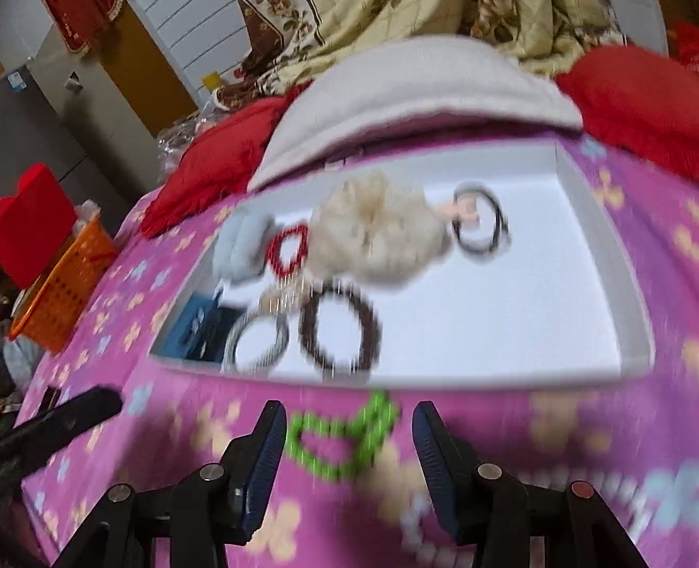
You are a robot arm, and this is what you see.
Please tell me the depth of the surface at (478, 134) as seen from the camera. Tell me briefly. Roughly 334 millimetres from the viewpoint.
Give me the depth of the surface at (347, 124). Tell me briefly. Maybe 353 millimetres.
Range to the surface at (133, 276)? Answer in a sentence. The depth is 461 millimetres.
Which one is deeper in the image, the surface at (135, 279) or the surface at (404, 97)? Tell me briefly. Farther: the surface at (135, 279)
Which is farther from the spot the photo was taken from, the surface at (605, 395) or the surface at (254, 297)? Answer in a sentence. I think the surface at (254, 297).
